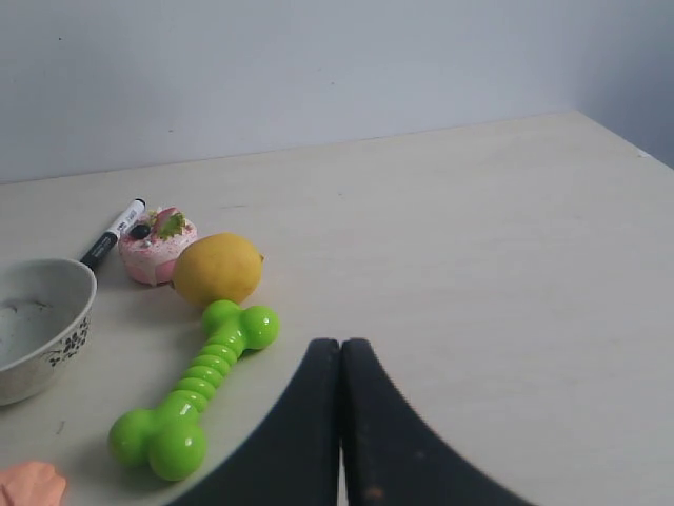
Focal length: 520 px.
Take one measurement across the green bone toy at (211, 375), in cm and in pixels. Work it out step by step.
True size ≈ 12.6 cm
Edges: (140, 465), (266, 307)
Size in the image = √((266 - 140)² + (465 - 307)²) = 202 px
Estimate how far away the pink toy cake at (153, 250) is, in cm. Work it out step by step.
True size ≈ 7.0 cm
Edges: (129, 276), (185, 217)
Size in the image = √((185 - 129)² + (276 - 217)²) = 81 px
Depth = focal length · true size / size in the image = 520 · 7.0 / 81 = 44.9 cm
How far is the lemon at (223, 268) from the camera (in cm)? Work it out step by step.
True size ≈ 6.6 cm
Edges: (173, 273), (261, 265)
Size in the image = √((261 - 173)² + (273 - 265)²) = 88 px
Depth = focal length · true size / size in the image = 520 · 6.6 / 88 = 39.0 cm
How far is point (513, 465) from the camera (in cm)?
28.8
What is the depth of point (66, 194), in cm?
61.8
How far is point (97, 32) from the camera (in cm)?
57.8
